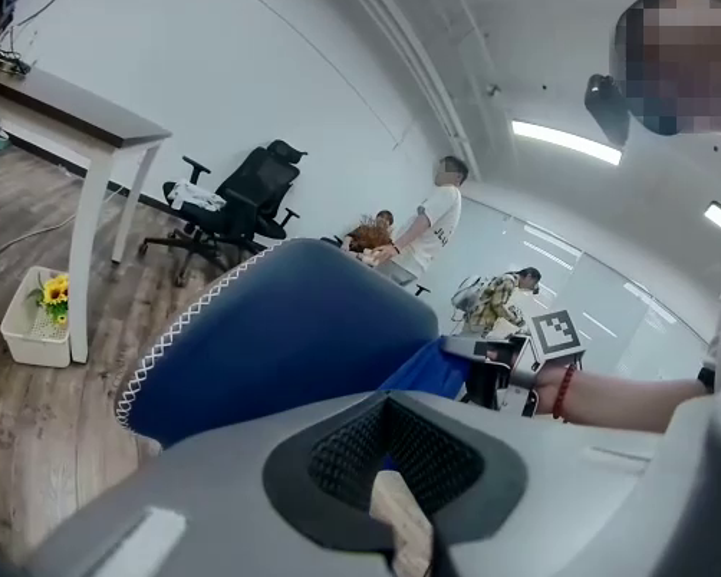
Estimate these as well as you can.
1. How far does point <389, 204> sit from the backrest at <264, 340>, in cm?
325 cm
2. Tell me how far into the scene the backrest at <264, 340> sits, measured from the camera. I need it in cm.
21 cm
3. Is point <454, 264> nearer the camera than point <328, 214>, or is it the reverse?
point <328, 214>
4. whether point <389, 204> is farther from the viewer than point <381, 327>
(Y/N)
Y
